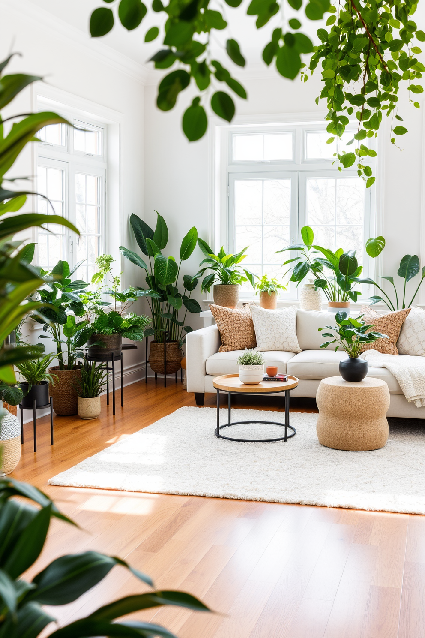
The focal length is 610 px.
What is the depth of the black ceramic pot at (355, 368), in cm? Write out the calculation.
Endpoints: (338, 369), (368, 369)
Physical size ≈ 19.3 cm
Size in the image = 368 - 338 = 30 px
Distance from the camera = focal length * physical size / size in the image = 610 * 19.3 / 30 = 392.4 cm
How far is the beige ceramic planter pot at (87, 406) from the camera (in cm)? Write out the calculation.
Endpoints: (77, 407), (100, 407)
Physical size ≈ 18.2 cm
Size in the image = 100 - 77 = 23 px
Distance from the camera = focal length * physical size / size in the image = 610 * 18.2 / 23 = 482.7 cm
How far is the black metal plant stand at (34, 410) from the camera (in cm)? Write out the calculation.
Endpoints: (33, 399), (35, 451)
Physical size ≈ 33.8 cm
Size in the image = sqrt((35 - 33)^2 + (451 - 399)^2) = 52 px
Distance from the camera = focal length * physical size / size in the image = 610 * 33.8 / 52 = 396.5 cm
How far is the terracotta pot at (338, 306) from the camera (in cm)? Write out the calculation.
Endpoints: (328, 306), (349, 307)
Physical size ≈ 20.1 cm
Size in the image = sqrt((349 - 328)^2 + (307 - 306)^2) = 21 px
Distance from the camera = focal length * physical size / size in the image = 610 * 20.1 / 21 = 583.9 cm
